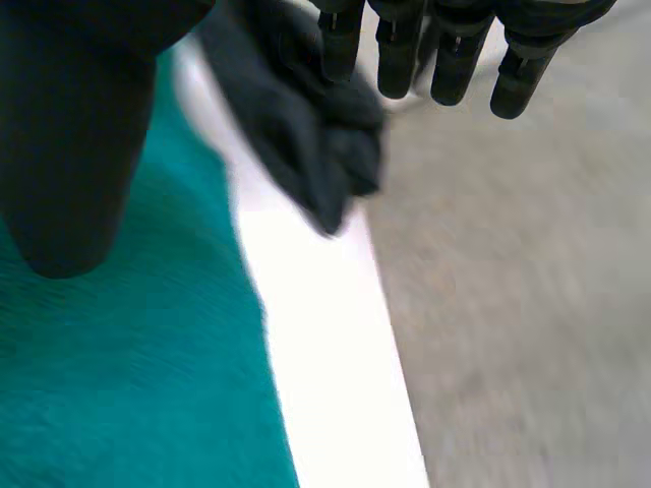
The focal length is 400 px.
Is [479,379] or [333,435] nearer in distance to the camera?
[333,435]

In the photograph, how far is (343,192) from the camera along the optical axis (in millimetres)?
491

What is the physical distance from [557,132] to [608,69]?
5.97 inches

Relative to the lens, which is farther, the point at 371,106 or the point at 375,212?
the point at 375,212

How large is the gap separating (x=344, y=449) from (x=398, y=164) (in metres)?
0.621

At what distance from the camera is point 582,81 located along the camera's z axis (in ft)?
2.438

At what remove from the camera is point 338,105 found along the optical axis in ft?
1.589

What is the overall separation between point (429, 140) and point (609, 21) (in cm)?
39.9

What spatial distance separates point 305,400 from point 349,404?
97 millimetres

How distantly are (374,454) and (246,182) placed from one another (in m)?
0.316

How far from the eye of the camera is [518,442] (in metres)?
0.569

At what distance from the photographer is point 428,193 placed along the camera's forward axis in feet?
2.601

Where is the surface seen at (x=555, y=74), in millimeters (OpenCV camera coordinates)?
(455, -323, 772)

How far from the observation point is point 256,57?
0.398 metres

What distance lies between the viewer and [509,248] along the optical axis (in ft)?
2.240

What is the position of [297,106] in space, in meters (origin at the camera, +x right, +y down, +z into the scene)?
(-0.025, -0.140, 0.415)

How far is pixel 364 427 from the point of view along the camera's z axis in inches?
16.90

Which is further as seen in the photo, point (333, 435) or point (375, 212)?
point (375, 212)

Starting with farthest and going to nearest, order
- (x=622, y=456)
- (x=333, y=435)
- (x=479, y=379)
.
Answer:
(x=479, y=379) → (x=622, y=456) → (x=333, y=435)

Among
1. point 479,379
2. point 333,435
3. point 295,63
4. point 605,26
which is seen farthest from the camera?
point 605,26

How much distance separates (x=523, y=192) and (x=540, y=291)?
0.183 meters

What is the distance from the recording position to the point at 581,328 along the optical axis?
1.936 feet

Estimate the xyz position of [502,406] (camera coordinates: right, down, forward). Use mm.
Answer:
(271, 248, 596)
